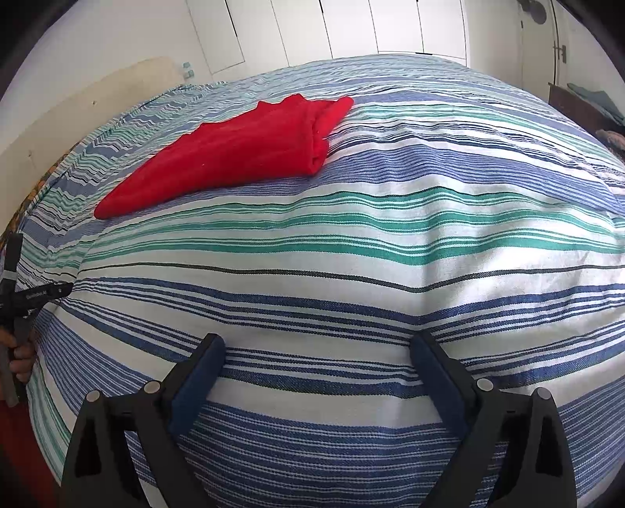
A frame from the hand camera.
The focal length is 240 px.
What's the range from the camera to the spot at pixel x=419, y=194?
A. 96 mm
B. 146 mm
B

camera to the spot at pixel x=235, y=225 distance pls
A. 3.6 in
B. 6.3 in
B

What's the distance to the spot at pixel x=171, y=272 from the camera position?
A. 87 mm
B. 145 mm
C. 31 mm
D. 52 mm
B

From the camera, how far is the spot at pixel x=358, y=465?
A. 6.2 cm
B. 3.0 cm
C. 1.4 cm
A

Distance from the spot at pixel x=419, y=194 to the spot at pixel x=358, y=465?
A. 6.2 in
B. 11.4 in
A

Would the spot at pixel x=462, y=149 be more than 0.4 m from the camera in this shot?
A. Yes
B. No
B

